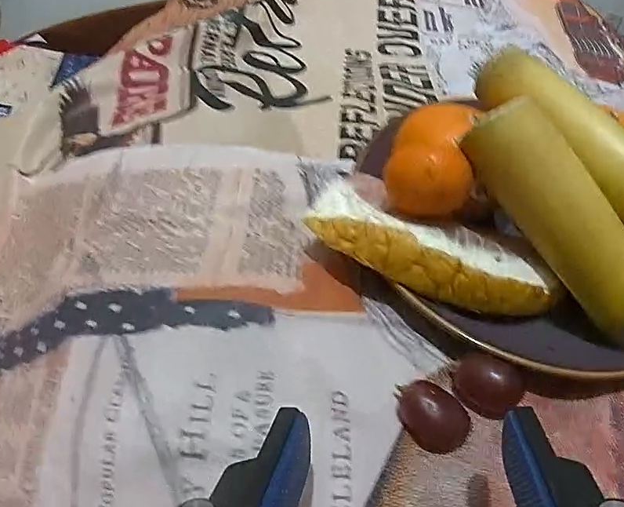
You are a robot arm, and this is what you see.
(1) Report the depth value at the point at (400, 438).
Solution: roughly 151 millimeters
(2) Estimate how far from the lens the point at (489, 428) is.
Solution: roughly 154 millimeters
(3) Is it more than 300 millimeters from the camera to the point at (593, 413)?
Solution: nope
